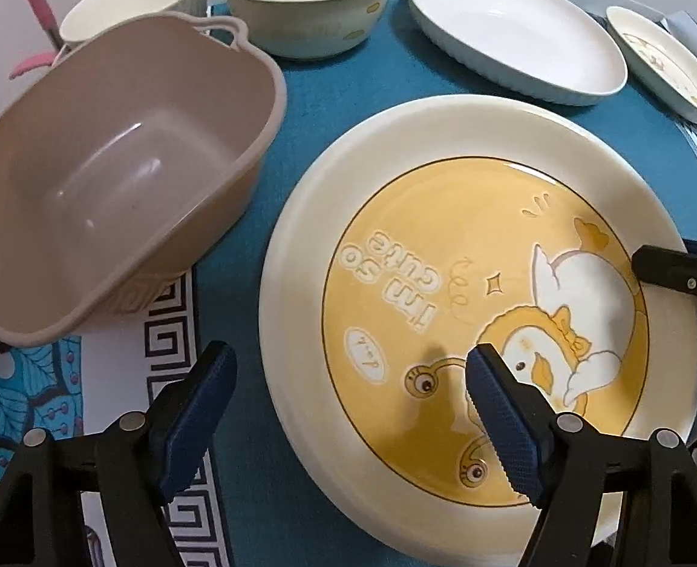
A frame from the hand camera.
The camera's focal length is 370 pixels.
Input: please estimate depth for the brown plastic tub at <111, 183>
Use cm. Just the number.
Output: 17.5
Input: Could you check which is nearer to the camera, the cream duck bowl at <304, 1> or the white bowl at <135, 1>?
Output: cream duck bowl
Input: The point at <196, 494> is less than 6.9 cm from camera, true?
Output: No.
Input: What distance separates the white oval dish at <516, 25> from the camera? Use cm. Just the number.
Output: 23.0
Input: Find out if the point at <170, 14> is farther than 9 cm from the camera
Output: Yes.
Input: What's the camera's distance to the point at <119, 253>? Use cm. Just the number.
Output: 16.3
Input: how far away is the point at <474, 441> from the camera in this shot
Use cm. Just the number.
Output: 13.5
